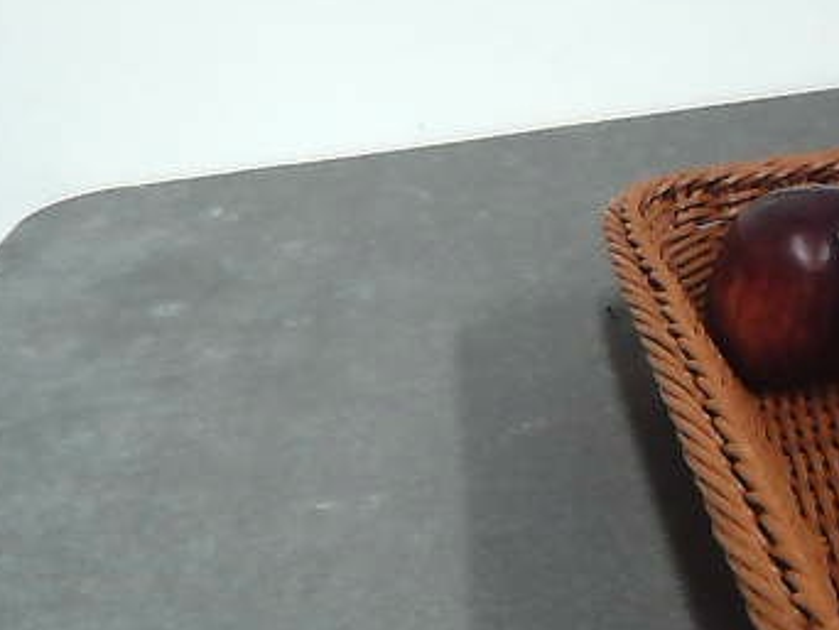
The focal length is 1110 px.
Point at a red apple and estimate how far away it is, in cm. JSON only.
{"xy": [808, 285], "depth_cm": 34.2}
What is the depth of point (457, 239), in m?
0.578
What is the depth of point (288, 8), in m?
0.676
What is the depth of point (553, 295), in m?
0.496
